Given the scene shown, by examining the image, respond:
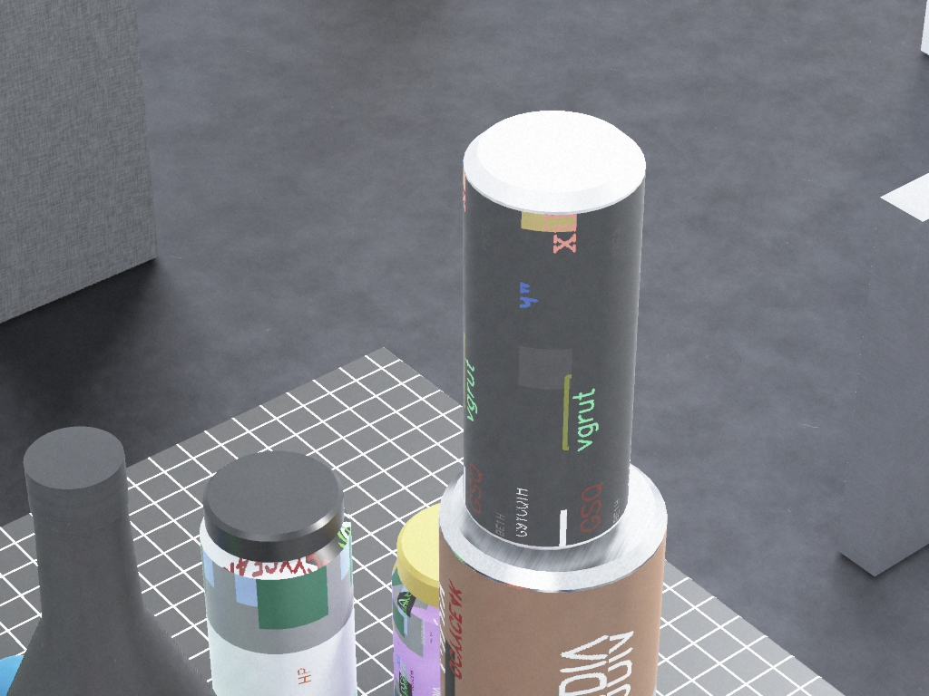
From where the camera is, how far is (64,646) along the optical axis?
74.4 cm

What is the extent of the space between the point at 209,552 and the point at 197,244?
6.464ft

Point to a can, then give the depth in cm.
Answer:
(550,326), 70.0 cm

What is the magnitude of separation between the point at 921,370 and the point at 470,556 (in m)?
1.598

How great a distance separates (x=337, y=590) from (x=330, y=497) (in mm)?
40

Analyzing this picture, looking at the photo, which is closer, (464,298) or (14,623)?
(464,298)

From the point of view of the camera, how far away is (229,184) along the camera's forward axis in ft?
9.940

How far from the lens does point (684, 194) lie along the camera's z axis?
301.1cm

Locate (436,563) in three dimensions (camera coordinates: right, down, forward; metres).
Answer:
(-0.011, 0.088, 0.985)

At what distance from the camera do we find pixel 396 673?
102.6cm

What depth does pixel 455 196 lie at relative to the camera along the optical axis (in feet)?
9.867

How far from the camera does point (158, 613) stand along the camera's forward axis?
1.104m

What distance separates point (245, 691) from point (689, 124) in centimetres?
222.1

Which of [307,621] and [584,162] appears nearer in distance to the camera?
[584,162]

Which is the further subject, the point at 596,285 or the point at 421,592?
the point at 421,592

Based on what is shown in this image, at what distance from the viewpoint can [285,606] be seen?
97.1 cm

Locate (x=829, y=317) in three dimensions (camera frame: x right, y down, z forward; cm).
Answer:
(42.6, -3.5, 279.7)

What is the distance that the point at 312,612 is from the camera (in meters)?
0.979
